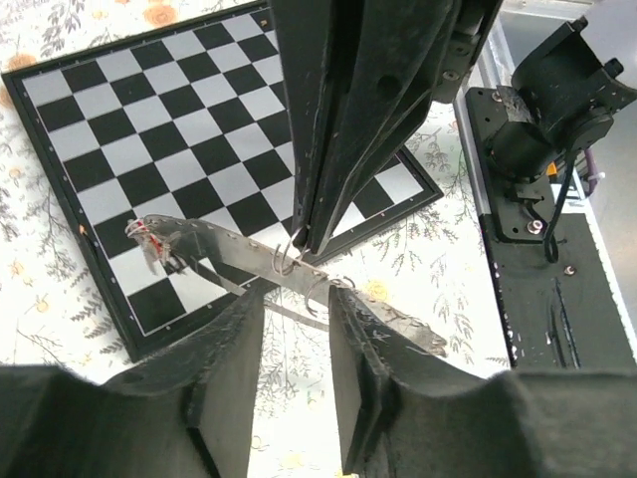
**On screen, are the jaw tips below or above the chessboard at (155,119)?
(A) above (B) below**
(B)

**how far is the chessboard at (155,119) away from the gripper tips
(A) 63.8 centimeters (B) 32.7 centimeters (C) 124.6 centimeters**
(B)

